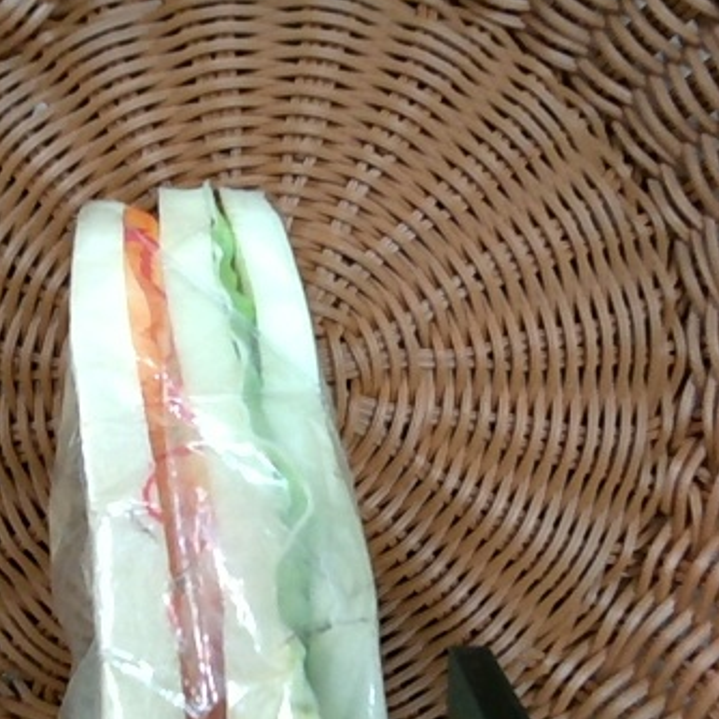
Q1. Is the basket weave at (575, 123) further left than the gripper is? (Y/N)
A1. N

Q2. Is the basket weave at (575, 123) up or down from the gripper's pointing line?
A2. You'd move up.

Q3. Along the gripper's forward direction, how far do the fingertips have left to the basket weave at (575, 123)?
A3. That'd be 7.0 centimetres.

